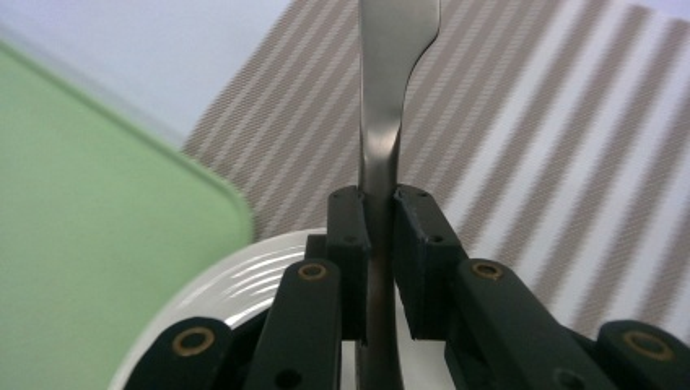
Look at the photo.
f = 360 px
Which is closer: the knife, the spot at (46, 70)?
knife
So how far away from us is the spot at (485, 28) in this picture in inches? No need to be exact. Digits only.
8
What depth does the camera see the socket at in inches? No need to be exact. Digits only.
Socket not found.
